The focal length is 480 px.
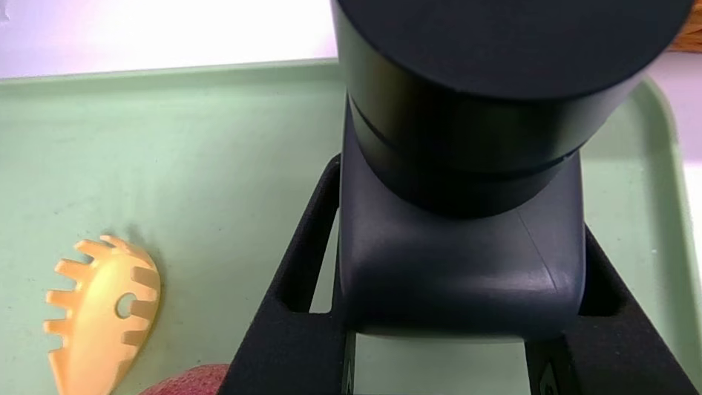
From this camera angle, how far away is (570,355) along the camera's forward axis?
80 mm

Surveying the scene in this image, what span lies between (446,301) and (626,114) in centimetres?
14.9

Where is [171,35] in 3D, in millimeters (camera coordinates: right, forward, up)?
(-92, 254, 84)

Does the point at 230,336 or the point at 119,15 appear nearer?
the point at 230,336

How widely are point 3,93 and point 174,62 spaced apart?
85mm

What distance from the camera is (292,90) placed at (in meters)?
0.22

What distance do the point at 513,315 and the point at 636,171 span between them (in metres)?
0.13

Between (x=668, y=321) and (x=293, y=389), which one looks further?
(x=668, y=321)

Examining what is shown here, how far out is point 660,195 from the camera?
0.545 ft

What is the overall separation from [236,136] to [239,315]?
7.9cm

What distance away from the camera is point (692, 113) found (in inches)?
7.19

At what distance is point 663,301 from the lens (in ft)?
0.52

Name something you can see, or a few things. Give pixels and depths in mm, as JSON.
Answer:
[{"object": "black pump bottle", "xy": [504, 10], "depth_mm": 47}]

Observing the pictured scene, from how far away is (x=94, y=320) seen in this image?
193 mm

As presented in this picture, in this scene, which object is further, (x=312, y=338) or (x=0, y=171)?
(x=0, y=171)

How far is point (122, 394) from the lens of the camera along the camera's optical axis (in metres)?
0.19

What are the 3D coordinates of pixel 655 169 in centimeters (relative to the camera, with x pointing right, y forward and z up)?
(11.3, 16.9, 1.0)

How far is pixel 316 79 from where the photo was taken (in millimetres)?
220
